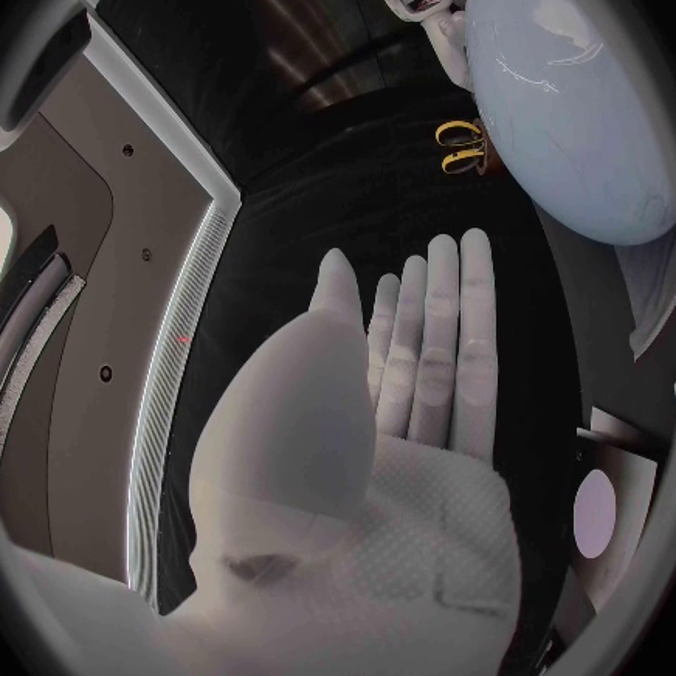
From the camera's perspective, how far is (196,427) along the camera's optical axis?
3.256 feet

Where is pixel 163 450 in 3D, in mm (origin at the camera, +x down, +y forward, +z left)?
(613, 1017, 1135)

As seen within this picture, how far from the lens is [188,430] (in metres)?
1.014

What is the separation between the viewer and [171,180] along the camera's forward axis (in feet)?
3.155

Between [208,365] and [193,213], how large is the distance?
87.8 centimetres

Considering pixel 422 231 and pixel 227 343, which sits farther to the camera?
pixel 227 343

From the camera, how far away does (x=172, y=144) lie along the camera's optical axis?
2.944 feet

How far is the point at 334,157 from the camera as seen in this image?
112.0 cm

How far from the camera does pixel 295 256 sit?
1.012m

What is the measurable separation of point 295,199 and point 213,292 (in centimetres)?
75.3

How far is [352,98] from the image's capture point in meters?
0.908

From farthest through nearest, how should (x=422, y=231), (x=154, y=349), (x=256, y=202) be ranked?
(x=256, y=202), (x=154, y=349), (x=422, y=231)

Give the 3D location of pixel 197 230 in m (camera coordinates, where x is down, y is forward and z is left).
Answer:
(-0.609, 1.207, 0.995)

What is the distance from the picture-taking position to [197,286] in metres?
1.228

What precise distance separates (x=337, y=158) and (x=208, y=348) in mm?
1220

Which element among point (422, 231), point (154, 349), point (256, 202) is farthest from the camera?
point (256, 202)

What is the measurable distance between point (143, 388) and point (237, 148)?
1478 millimetres

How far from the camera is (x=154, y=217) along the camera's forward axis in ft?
2.990

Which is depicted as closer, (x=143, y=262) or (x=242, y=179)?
(x=143, y=262)

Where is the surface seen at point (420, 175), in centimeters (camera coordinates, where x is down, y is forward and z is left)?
(-59.0, 81.2, -38.9)

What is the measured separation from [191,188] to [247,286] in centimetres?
79.1

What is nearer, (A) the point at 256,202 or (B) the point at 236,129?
(B) the point at 236,129

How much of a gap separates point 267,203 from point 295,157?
13.57 inches
